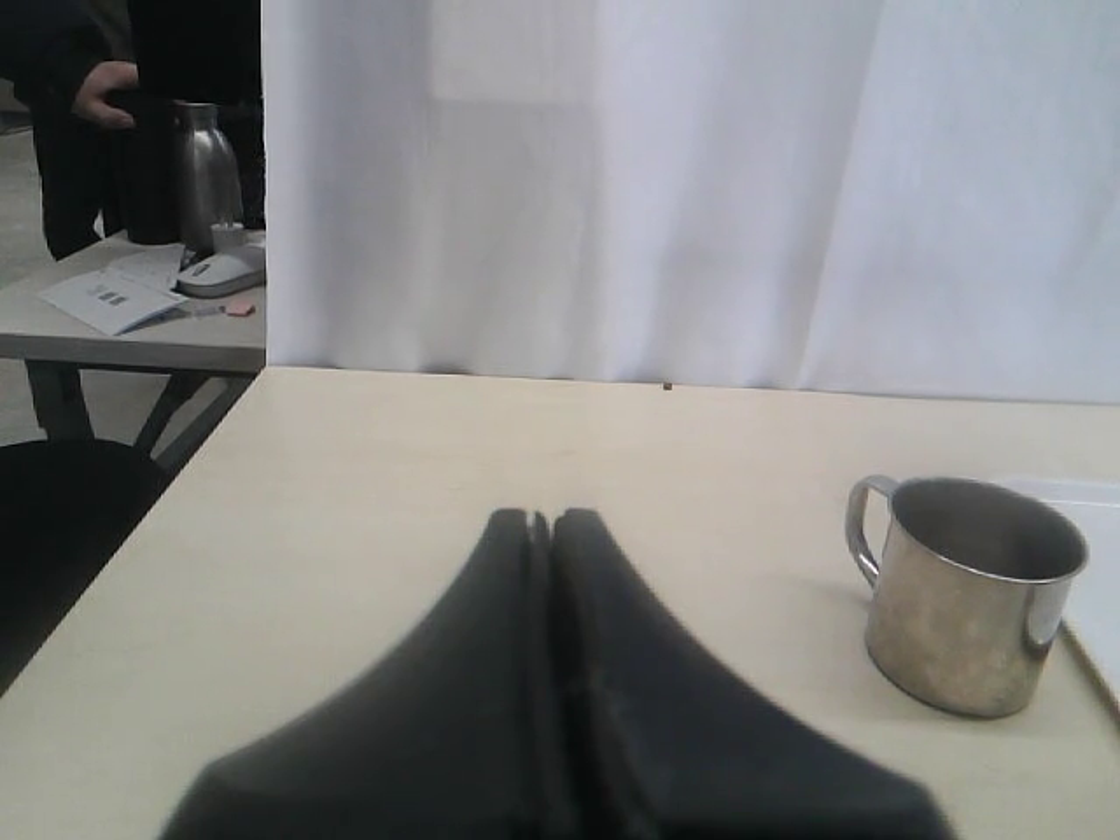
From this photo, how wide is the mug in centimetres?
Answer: 10.2
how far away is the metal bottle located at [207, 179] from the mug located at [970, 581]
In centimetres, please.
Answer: 86.2
